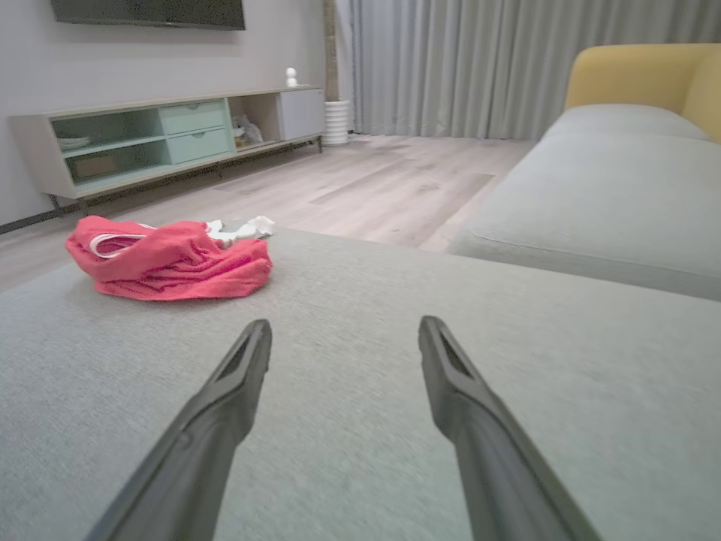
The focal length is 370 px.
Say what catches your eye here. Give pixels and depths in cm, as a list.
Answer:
- garment (170, 260): 34.9 cm

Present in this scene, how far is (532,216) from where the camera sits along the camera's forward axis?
60.6 centimetres

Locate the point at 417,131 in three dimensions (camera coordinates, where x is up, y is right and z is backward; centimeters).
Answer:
(135.0, 55.7, -377.8)

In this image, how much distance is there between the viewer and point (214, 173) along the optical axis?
2616mm

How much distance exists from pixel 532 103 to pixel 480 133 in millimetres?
460

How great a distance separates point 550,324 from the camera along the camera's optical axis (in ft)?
0.966

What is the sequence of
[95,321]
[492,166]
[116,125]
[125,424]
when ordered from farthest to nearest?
[492,166]
[116,125]
[95,321]
[125,424]

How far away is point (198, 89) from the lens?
8.107 ft

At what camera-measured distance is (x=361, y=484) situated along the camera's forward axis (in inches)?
7.22

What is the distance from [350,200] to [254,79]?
1.585m

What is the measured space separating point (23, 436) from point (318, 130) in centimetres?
307.1

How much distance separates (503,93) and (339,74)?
1499mm

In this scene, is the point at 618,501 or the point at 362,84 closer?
the point at 618,501

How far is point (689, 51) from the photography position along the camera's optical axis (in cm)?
207.4

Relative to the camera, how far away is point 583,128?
1400 mm

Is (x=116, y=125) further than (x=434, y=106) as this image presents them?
No

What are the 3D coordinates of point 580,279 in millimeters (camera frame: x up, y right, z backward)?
(-10, 211, -367)

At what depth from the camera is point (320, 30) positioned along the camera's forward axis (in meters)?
3.379
